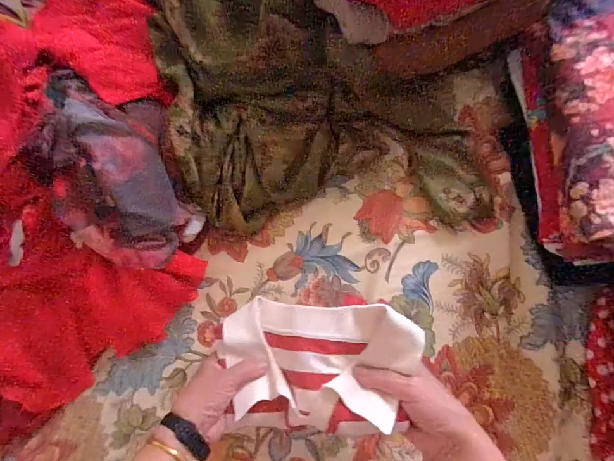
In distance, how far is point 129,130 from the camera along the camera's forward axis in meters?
0.458

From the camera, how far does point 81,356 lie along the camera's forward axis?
0.481 meters

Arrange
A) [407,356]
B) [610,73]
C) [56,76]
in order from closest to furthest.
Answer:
[407,356] → [610,73] → [56,76]

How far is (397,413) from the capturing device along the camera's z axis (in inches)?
14.79

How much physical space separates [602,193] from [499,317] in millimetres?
190

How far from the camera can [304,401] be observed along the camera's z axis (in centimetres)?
39.5

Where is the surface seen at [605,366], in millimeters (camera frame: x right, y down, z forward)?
(369, 170, 470)

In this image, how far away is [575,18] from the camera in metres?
0.456

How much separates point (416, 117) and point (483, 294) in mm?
268

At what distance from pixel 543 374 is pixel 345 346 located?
0.896 ft

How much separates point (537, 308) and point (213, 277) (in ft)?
1.457

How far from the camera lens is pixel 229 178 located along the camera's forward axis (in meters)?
0.500

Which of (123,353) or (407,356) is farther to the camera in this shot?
(123,353)

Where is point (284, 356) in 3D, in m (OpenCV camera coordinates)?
(-0.029, 0.154, 0.431)

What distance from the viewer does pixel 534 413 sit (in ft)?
1.555

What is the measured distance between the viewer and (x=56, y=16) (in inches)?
20.90

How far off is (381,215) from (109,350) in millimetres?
432

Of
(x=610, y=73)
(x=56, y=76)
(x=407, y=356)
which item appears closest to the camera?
(x=407, y=356)

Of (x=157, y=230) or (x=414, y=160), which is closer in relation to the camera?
(x=157, y=230)

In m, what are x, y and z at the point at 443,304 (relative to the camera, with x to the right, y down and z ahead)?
(0.186, 0.103, 0.508)

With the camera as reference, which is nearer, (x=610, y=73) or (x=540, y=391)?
(x=610, y=73)

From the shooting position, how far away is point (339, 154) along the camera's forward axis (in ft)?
1.733

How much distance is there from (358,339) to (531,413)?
0.859 ft
